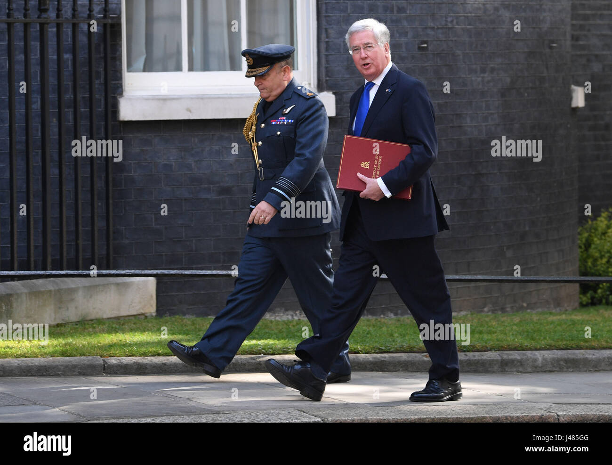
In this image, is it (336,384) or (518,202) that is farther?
(518,202)

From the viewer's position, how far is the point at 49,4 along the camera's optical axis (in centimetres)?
888

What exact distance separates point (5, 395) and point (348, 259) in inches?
85.6

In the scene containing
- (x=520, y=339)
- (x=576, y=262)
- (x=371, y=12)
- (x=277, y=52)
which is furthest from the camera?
(x=576, y=262)

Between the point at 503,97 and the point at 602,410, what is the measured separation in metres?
5.46

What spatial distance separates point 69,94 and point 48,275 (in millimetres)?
1930

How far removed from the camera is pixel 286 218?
6133 millimetres

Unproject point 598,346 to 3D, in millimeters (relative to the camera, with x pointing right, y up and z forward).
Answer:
(2208, -861, 7574)

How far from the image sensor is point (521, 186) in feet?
35.2

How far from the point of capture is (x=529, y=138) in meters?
10.8

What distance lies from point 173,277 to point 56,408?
114 inches

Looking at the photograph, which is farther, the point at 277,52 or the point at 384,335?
the point at 384,335

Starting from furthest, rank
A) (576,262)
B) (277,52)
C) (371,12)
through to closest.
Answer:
(576,262)
(371,12)
(277,52)

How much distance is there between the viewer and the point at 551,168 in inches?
436

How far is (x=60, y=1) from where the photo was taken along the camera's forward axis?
28.4 ft

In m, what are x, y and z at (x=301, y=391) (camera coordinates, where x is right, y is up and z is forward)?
(-0.03, -0.91, 5.77)

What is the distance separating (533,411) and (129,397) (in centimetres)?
232

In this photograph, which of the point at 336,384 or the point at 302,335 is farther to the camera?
the point at 302,335

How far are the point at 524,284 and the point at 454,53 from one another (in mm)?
2647

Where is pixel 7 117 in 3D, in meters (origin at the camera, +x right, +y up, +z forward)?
(-2.65, 1.02, 8.91)

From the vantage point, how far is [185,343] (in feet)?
25.0

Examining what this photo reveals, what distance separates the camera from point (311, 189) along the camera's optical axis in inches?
244

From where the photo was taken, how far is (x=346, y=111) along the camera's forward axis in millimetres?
9742
